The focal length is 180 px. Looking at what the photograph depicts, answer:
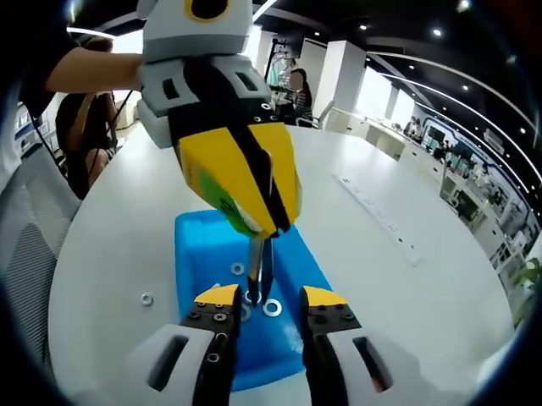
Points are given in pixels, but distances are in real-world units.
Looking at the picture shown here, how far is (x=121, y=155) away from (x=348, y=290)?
59.7 cm

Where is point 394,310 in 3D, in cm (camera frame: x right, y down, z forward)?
(16.4, 13.8, 16.8)

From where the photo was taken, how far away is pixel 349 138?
86.1 cm

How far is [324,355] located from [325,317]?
2.6 centimetres

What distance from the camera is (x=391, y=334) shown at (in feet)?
0.462

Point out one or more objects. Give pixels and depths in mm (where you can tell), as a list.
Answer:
- washer [147, 299]: 138 mm
- tweezers [261, 271]
- container [199, 254]: 195 mm

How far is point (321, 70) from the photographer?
3260mm

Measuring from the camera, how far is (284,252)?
8.02 inches

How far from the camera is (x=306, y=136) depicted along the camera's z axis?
675mm

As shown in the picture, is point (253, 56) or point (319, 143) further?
point (253, 56)

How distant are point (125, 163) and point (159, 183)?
164 mm

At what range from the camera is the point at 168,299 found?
14.6 centimetres

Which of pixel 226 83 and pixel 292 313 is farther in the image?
pixel 292 313

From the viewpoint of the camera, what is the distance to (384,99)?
3.750m

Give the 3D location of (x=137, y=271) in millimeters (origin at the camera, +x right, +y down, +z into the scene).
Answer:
(-158, 75, 158)

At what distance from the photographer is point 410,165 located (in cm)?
180.2

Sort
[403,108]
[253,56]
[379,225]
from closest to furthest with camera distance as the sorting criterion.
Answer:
[379,225] → [253,56] → [403,108]

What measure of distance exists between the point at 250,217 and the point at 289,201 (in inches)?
0.72
